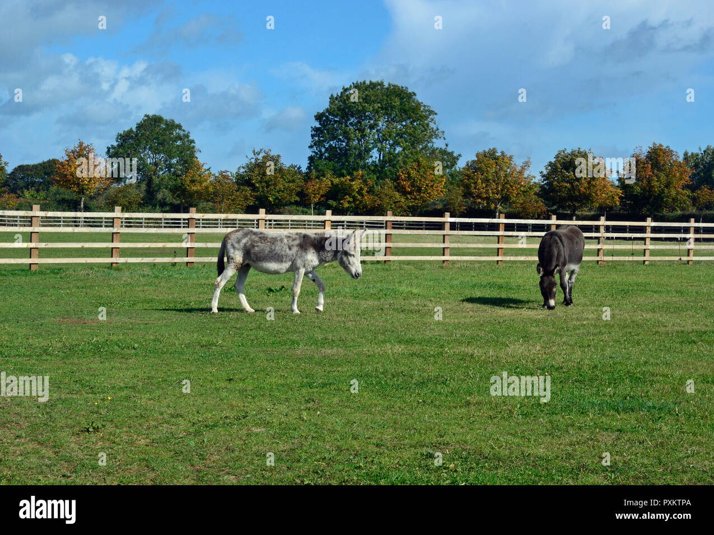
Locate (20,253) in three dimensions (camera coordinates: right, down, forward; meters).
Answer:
(-14.41, -0.59, 29.43)

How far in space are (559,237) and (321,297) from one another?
5.81 m

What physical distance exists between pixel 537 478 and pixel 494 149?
66940mm

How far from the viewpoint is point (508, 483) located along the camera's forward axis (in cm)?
500

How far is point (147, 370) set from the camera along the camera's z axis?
8649 millimetres

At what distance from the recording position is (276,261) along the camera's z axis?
45.4 ft

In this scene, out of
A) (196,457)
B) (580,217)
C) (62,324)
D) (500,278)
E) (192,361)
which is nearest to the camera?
(196,457)

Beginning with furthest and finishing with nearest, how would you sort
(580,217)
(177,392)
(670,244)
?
(580,217), (670,244), (177,392)

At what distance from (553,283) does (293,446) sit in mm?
10229

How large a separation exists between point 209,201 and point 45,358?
60.4m

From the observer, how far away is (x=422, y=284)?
18.4 meters

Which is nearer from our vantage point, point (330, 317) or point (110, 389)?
point (110, 389)

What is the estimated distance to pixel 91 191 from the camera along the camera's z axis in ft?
204

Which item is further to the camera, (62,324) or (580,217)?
(580,217)

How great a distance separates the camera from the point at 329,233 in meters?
14.2

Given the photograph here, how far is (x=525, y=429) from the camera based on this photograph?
20.9 feet

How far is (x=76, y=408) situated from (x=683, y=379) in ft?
22.5

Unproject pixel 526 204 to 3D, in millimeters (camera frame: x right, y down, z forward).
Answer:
(16102, -5979, 65358)

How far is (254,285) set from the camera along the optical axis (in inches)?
716

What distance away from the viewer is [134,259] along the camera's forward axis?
21.6 metres

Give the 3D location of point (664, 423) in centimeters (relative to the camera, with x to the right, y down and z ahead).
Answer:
(290, 147, 650)

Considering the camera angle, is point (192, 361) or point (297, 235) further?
point (297, 235)

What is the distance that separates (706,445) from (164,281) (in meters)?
15.0
